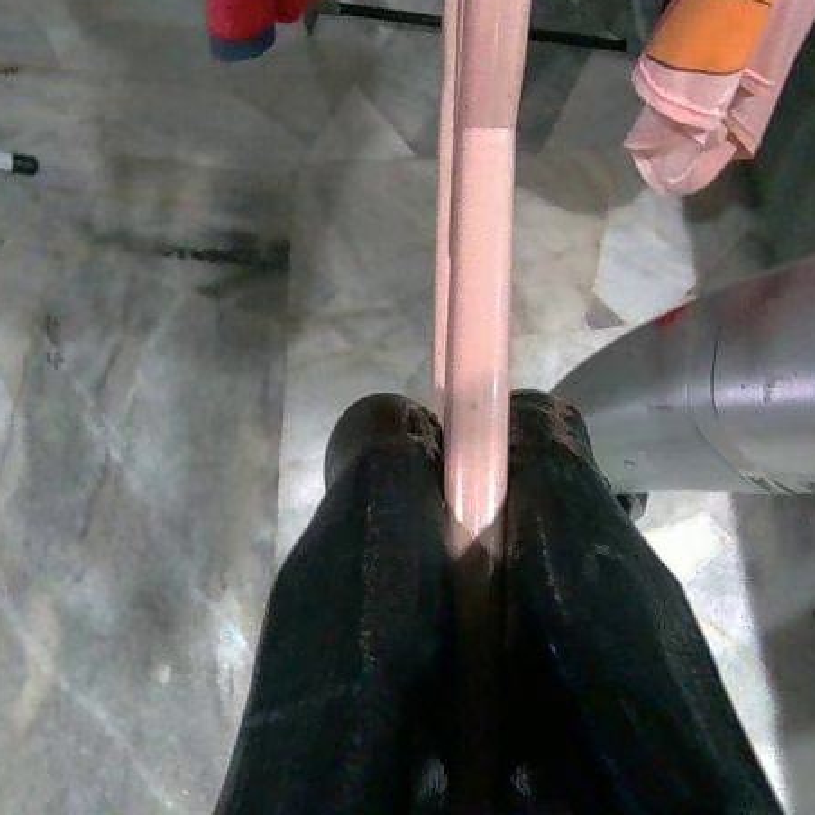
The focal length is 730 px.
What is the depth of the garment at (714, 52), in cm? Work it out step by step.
Real size ≈ 11.5 cm
Endpoints: (658, 26), (781, 84)
Size in pixels = √((781 - 658)² + (84 - 26)²) = 136 px
Depth = focal length × real size / size in pixels = 730 × 11.5 / 136 = 61.7 cm
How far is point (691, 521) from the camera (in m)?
0.847
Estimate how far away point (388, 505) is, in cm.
6.7
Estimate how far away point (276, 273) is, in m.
0.921
